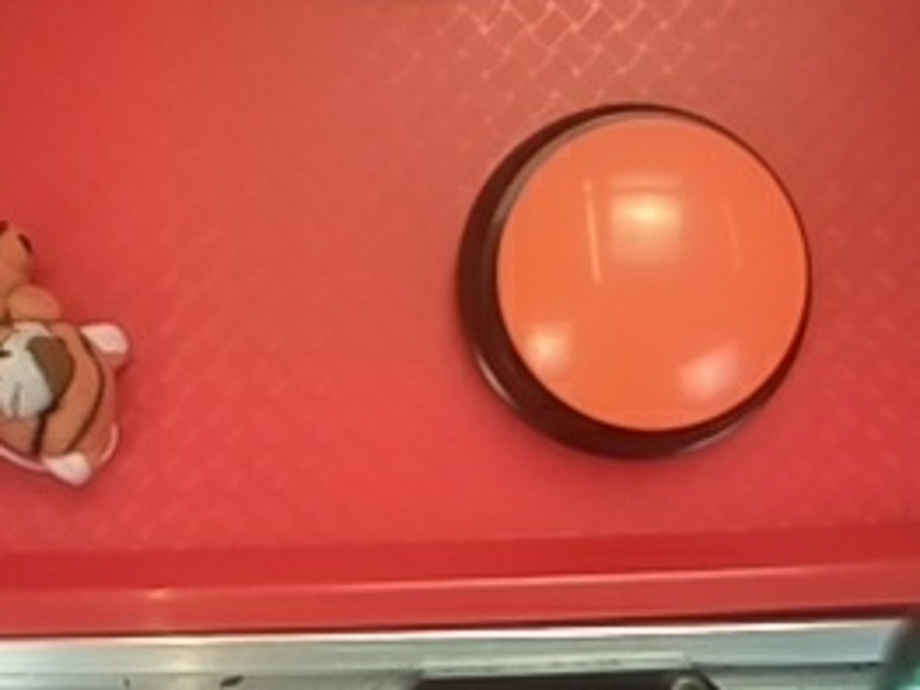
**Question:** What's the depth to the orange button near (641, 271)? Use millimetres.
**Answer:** The depth is 250 millimetres.

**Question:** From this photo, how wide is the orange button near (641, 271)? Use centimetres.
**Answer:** 7.8 centimetres wide.

